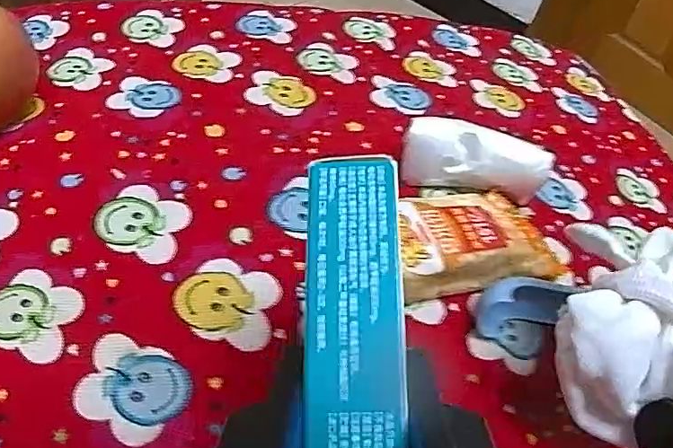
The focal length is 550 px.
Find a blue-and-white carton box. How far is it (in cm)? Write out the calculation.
Pixel: (353, 364)
Opposite edges: (305, 372), (404, 372)
Size in pixels = 404 - 305 = 99 px
Real size ≈ 1.8 cm
Distance from the camera = focal length * real size / size in pixels = 550 * 1.8 / 99 = 10.0 cm
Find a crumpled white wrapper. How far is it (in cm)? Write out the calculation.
Pixel: (473, 157)
Opposite edges: (402, 147), (553, 171)
Size in pixels = sqrt((553 - 402)^2 + (171 - 147)^2) = 153 px
Real size ≈ 7.3 cm
Distance from the camera = focal length * real size / size in pixels = 550 * 7.3 / 153 = 26.2 cm
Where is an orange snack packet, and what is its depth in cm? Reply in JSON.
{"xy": [473, 242], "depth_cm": 21.7}
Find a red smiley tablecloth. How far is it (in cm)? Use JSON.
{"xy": [10, 310], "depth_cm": 16.5}
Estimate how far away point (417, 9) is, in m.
1.77
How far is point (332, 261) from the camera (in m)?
0.11
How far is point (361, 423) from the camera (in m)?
0.10
